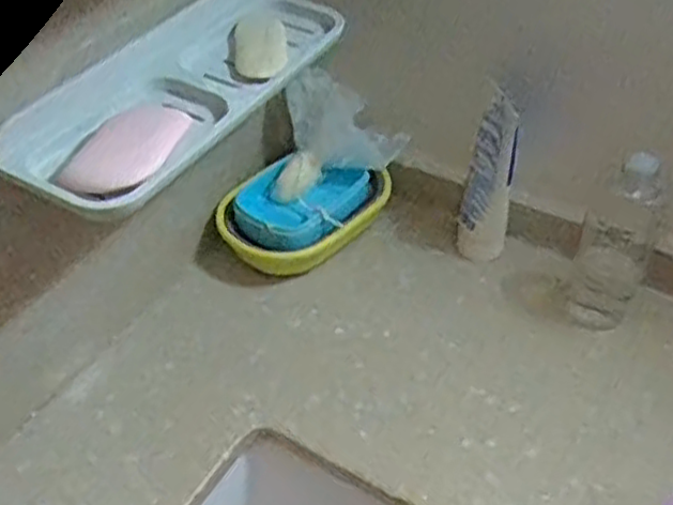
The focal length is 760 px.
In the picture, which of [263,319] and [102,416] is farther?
[263,319]

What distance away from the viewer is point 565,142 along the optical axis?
0.599m

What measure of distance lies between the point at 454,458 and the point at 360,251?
0.690ft

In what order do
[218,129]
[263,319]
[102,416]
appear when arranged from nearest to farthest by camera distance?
[218,129] → [102,416] → [263,319]

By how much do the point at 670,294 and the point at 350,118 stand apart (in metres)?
0.298

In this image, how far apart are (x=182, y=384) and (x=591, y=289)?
319mm

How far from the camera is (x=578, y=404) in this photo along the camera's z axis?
534mm

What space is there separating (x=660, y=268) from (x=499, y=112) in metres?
0.178

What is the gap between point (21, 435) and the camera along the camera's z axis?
517mm

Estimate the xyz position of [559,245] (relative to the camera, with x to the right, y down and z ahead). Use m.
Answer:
(0.179, -0.006, 0.618)

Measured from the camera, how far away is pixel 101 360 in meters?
0.579

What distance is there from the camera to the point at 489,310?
594mm

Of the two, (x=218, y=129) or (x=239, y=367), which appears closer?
(x=218, y=129)

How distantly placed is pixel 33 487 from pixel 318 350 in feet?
0.700

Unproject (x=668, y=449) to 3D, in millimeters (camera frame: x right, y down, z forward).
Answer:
(218, 130, 507)

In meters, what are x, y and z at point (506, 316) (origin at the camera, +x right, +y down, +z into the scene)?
(0.131, 0.049, 0.592)

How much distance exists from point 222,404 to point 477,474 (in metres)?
0.179

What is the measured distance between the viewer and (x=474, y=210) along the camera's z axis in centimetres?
61.5

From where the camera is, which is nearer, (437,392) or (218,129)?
(218,129)

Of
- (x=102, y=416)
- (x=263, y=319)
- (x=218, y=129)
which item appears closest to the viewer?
(x=218, y=129)

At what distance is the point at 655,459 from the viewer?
50.3 cm

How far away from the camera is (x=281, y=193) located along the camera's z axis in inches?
25.19

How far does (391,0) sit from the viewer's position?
619mm
